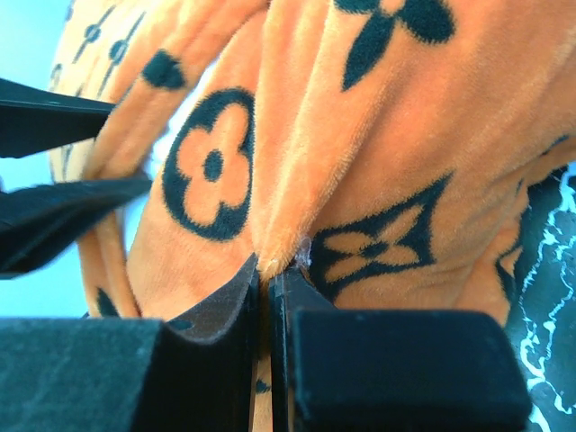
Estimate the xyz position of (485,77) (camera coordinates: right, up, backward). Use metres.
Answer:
(0.072, 0.052, -0.128)

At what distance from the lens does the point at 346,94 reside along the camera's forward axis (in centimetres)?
11.6

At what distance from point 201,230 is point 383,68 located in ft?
0.315

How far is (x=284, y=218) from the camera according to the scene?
4.70 inches

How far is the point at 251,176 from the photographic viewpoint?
142mm

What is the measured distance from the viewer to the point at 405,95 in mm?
121

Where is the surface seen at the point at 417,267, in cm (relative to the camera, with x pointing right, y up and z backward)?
(5.6, -2.1, -15.5)

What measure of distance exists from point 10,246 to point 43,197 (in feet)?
0.103

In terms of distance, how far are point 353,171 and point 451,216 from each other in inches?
1.98

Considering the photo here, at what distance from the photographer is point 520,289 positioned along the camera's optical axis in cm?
29.0

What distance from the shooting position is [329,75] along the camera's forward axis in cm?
11.8

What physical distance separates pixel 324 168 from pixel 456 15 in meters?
0.069

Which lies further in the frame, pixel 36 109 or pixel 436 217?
pixel 36 109

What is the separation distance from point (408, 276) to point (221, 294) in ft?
0.306

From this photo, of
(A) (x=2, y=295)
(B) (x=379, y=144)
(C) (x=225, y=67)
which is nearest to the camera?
(B) (x=379, y=144)

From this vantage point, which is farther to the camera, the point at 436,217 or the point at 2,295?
the point at 2,295

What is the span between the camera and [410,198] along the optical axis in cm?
13.7

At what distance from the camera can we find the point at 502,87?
0.132 metres

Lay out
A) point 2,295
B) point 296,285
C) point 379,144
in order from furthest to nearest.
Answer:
point 2,295 > point 379,144 > point 296,285

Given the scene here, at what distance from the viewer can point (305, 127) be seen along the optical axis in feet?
0.394

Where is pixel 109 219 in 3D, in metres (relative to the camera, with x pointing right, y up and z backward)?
(-0.097, 0.000, -0.190)

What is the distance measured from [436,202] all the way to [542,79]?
6.2 cm
